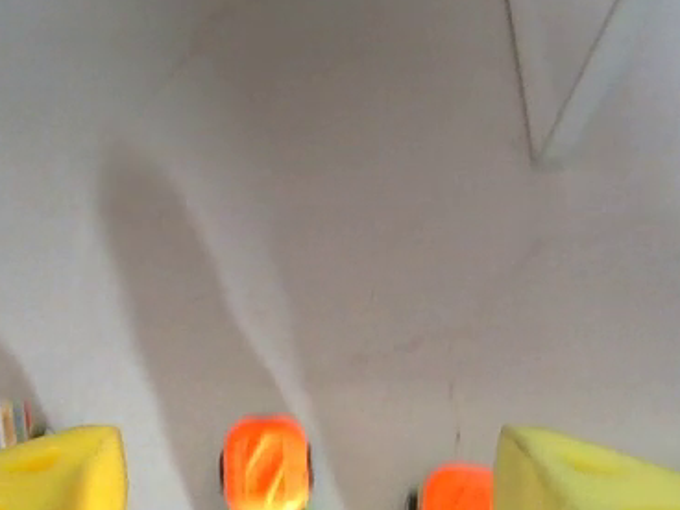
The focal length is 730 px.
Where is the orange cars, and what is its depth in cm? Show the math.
Pixel: (268, 473)
Opposite edges: (227, 503), (312, 500)
Apparent size = sqrt((312 - 227)**2 + (503 - 500)**2) = 85 px
Physical size ~ 2.5 cm
Distance = focal length * physical size / apparent size = 730 * 2.5 / 85 = 21.5 cm
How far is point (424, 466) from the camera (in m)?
0.24
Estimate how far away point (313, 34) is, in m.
0.31
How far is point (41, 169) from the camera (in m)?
0.30
